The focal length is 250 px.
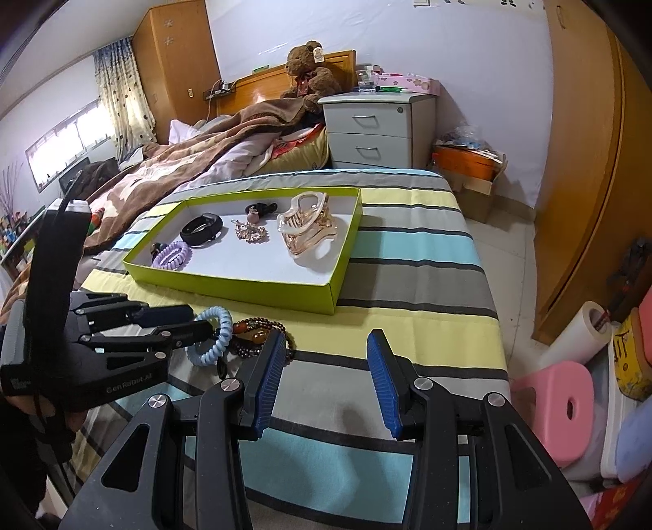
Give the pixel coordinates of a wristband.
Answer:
[201, 229]

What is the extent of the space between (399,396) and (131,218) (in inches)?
31.36

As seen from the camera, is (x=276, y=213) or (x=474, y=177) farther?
(x=474, y=177)

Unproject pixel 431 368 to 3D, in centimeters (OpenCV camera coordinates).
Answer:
(7.0, 6.1, 14.5)

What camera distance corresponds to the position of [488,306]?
168 mm

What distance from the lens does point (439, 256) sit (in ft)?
0.711

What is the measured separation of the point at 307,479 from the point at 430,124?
1.283 m

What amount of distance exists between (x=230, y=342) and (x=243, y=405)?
12.1 cm

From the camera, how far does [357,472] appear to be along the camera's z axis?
0.106 m

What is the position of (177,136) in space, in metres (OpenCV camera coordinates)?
(-1.192, -1.112, 1.555)

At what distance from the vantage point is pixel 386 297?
0.194m

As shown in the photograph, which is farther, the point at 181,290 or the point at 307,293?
the point at 181,290

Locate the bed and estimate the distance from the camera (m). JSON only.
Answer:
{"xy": [407, 285], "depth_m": 0.199}

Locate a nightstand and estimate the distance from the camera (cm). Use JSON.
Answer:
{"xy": [377, 131], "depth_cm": 85.5}

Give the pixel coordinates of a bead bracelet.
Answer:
(258, 332)

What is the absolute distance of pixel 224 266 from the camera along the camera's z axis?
249 mm

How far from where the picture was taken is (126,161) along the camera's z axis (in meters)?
1.756

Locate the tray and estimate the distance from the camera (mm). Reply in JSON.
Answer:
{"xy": [228, 281], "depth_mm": 190}

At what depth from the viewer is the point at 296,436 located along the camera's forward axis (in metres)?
0.127

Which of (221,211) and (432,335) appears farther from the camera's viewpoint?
(221,211)

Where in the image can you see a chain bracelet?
(250, 233)

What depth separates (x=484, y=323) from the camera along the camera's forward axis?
158mm

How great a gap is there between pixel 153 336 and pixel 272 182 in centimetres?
32.9
